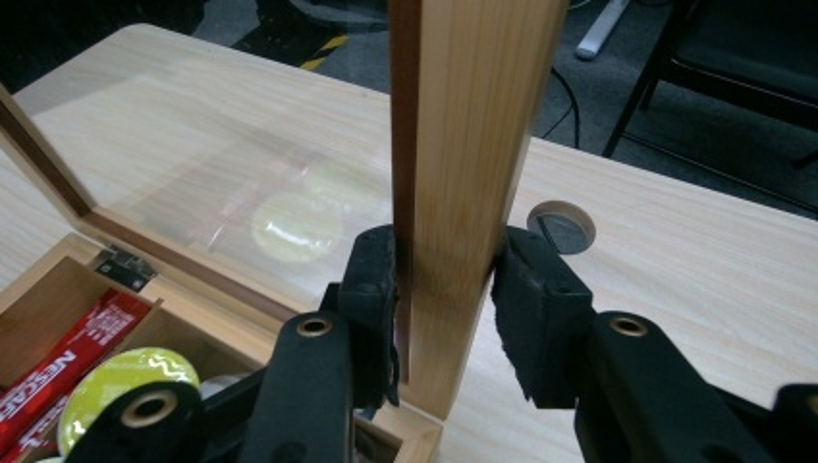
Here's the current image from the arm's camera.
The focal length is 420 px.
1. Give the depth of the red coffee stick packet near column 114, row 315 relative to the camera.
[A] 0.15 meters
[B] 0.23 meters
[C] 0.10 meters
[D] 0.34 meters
[B]
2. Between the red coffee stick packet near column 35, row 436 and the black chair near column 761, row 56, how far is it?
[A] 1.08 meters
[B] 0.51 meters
[A]
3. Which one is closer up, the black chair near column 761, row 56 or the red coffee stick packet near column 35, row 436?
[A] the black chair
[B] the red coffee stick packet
[B]
